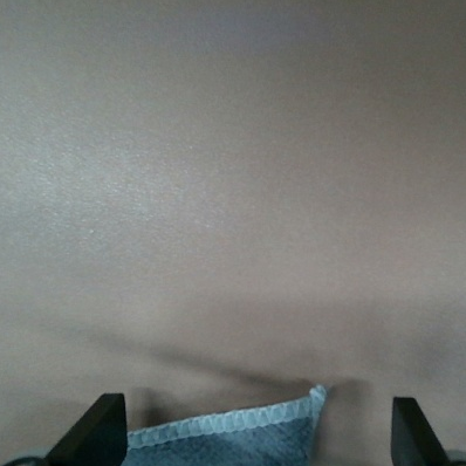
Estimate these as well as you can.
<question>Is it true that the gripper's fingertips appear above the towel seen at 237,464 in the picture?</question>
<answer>Yes.</answer>
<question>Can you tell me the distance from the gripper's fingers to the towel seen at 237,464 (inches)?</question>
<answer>Something like 0.8 in.</answer>
